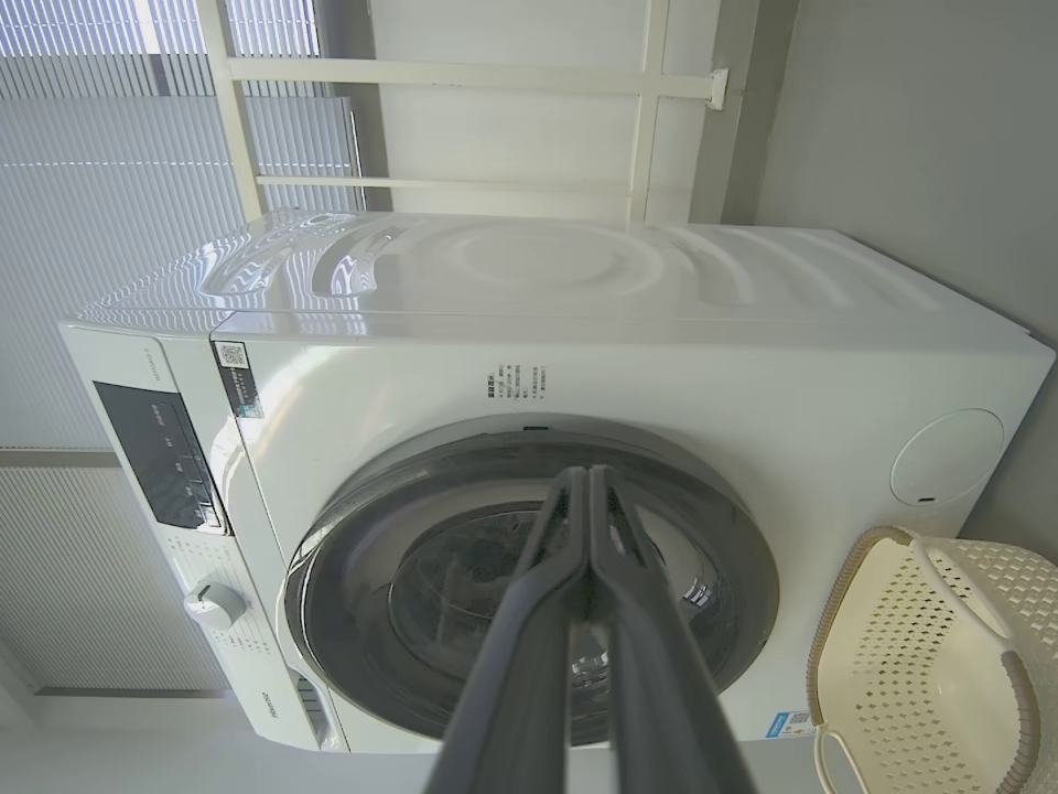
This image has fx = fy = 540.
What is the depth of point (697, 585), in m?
0.523
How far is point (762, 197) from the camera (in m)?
1.097
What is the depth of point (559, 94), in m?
1.064
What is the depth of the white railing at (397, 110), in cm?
96.9
